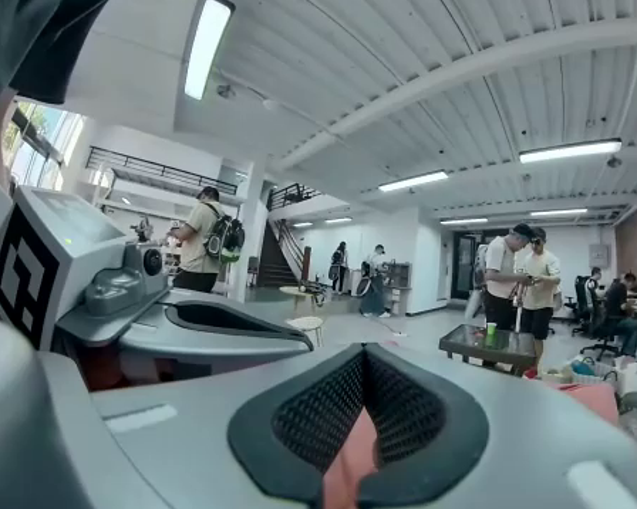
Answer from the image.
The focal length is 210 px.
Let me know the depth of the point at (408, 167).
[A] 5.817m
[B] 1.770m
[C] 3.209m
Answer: C
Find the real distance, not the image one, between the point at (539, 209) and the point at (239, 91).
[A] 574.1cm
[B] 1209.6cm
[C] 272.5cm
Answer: A
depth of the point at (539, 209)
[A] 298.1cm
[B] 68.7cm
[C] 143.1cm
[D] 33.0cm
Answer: A
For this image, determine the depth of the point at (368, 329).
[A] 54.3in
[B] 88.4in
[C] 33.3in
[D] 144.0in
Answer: D
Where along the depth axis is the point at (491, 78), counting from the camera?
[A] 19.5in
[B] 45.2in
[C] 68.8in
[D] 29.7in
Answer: B
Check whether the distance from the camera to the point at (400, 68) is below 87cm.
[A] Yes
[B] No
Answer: B
